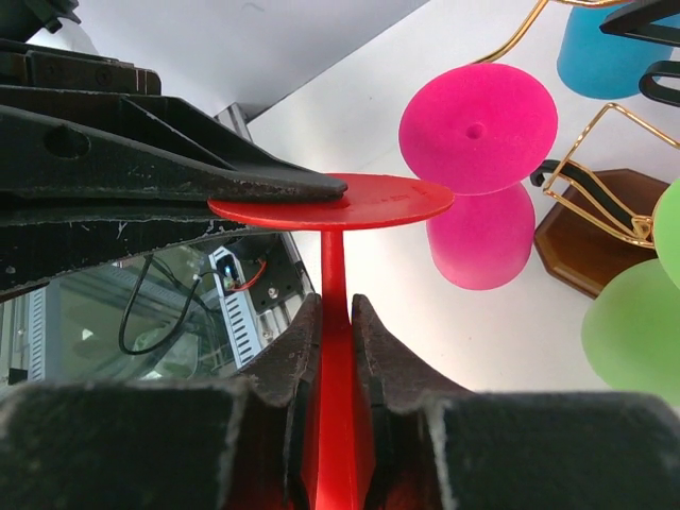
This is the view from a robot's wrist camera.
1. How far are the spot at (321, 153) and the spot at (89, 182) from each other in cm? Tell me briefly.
My estimate is 52.5 cm.
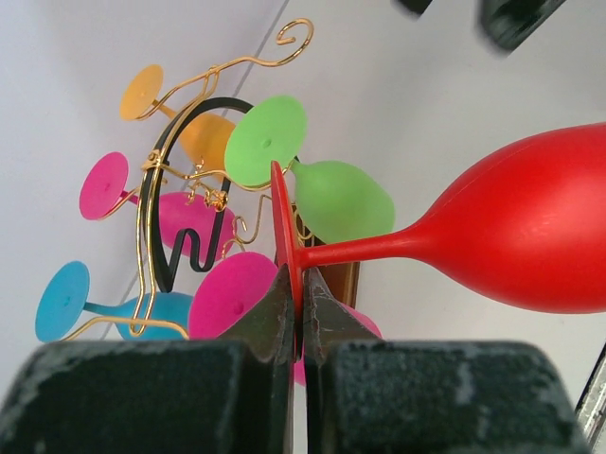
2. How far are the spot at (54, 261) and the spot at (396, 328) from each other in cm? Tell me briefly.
My estimate is 60.7 cm.
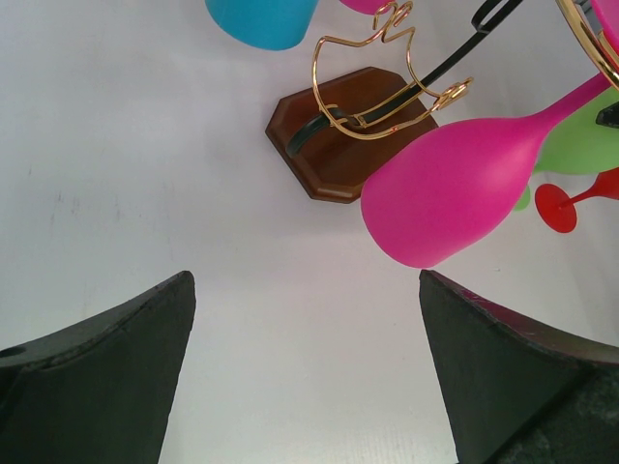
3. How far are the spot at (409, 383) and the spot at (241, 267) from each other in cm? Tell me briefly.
My estimate is 19.6 cm.
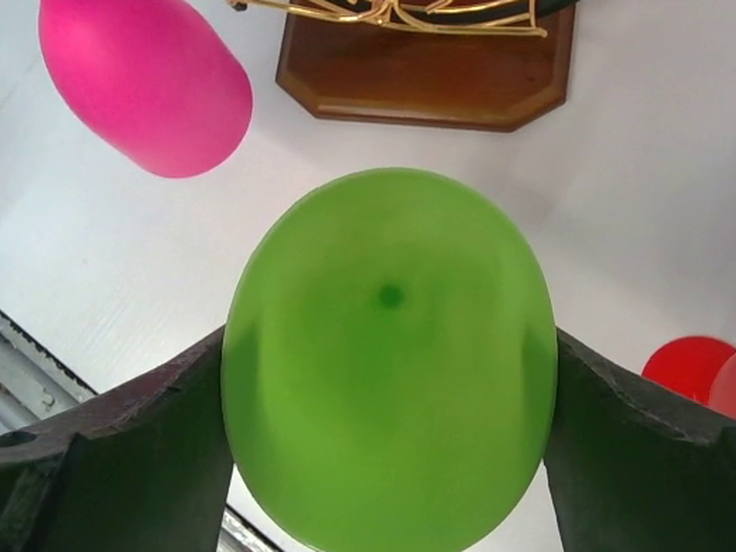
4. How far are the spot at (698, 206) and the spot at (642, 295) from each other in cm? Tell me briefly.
My estimate is 7.2 cm.
